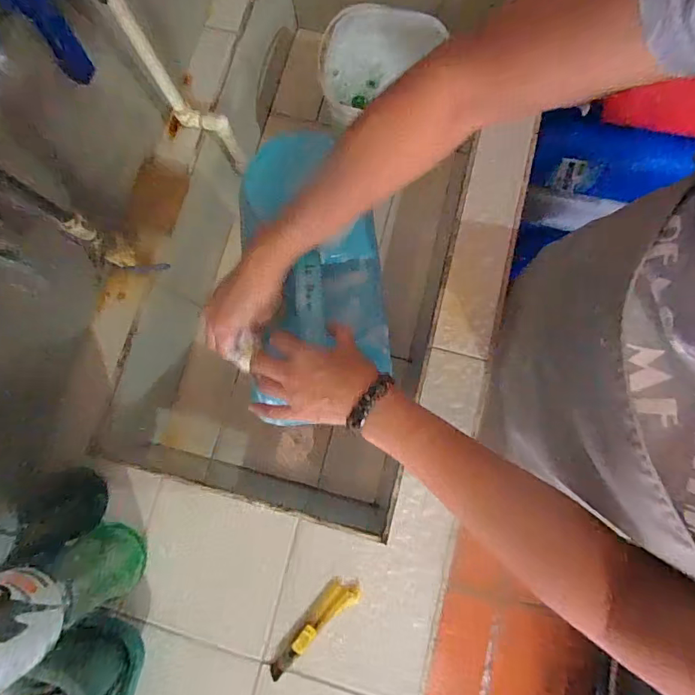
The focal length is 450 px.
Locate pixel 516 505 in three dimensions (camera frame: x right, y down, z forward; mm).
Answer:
(131, 121, 363)

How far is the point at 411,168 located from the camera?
14.96 inches

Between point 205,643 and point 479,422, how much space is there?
0.46 m

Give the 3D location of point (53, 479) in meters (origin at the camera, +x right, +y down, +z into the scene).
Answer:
(-0.386, 0.169, 0.598)

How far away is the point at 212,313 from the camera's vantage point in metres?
0.45

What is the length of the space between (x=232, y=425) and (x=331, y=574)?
1.156 ft

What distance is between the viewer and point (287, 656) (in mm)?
604

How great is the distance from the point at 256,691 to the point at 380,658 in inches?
6.38

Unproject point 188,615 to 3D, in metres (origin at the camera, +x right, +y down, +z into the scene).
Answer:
(-0.215, 0.355, 0.630)

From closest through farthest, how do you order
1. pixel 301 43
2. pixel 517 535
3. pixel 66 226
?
pixel 517 535 → pixel 66 226 → pixel 301 43

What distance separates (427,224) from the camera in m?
0.83

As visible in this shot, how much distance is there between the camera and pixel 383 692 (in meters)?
0.60

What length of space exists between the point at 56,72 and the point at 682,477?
669 millimetres

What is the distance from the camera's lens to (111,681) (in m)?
0.53

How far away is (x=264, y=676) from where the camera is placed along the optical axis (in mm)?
607

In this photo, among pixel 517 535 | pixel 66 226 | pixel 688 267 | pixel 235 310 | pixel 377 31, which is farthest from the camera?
pixel 377 31

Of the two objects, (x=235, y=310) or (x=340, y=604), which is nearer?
(x=235, y=310)

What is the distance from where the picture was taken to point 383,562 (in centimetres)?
62.3

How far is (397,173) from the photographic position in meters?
0.39

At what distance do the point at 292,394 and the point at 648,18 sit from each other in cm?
35.2

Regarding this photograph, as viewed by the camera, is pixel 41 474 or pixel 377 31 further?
pixel 377 31

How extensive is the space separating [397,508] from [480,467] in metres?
0.28
